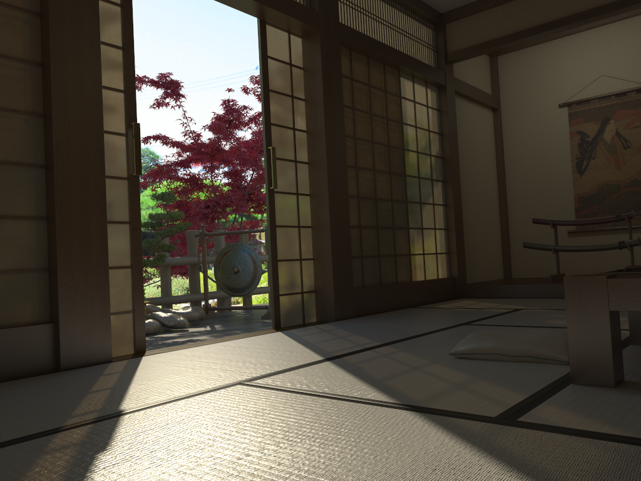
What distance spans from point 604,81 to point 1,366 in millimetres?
6293

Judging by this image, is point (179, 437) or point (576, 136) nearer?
point (179, 437)

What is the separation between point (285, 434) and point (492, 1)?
5.27 metres

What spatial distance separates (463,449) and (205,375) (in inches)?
51.6

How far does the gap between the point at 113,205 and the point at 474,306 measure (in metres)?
3.04

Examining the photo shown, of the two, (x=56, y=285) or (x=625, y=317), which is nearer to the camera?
(x=56, y=285)

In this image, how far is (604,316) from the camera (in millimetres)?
1744

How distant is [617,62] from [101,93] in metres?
5.54

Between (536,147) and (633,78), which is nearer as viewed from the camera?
(633,78)

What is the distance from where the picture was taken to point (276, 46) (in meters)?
4.16

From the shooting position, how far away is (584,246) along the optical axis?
5511 millimetres

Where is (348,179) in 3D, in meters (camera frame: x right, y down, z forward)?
(0.23, -0.50, 4.56)

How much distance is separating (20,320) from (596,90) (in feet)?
20.0

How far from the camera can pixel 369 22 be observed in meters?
4.95

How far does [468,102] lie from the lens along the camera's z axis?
20.9 feet

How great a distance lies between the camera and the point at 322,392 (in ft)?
6.16

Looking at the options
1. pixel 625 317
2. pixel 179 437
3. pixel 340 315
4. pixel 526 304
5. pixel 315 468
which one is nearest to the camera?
pixel 315 468

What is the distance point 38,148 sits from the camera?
8.78 feet

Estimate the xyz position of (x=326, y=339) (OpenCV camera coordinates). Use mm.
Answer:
(34, 565, 3182)

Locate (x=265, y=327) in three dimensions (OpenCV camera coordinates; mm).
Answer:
(-485, 774, 4920)

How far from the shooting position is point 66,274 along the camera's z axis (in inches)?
104

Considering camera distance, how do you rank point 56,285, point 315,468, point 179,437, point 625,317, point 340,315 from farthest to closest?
point 340,315
point 625,317
point 56,285
point 179,437
point 315,468

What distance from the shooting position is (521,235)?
22.1ft
